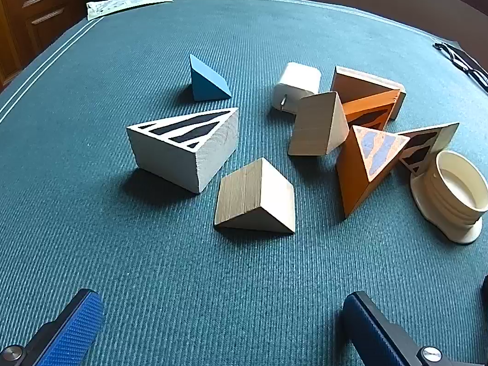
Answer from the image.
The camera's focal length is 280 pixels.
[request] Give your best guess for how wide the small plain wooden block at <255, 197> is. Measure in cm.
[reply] I'd say 3.8 cm.
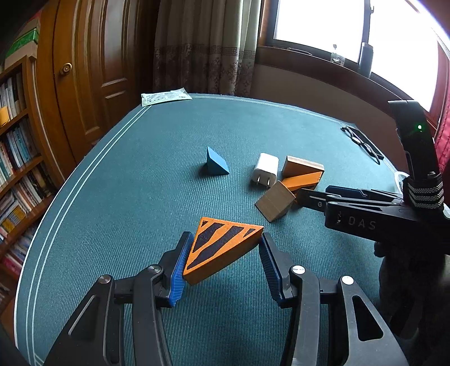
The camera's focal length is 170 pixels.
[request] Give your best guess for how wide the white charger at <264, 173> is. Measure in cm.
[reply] I'd say 2.8 cm.
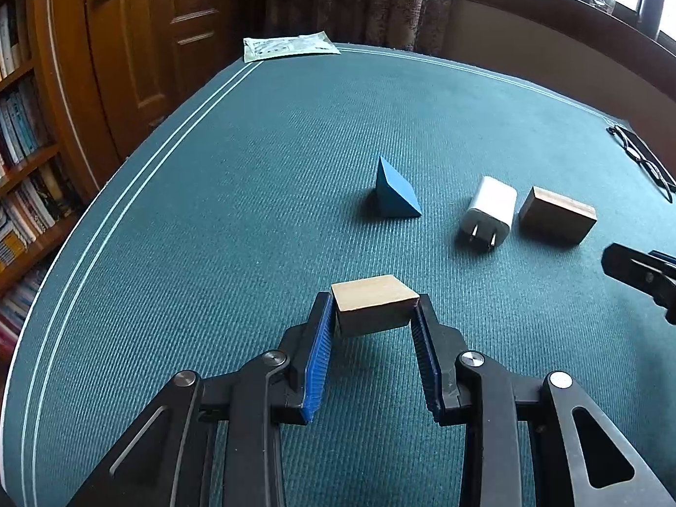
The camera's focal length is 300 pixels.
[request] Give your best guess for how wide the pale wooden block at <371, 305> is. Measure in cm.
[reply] I'd say 3.2 cm.
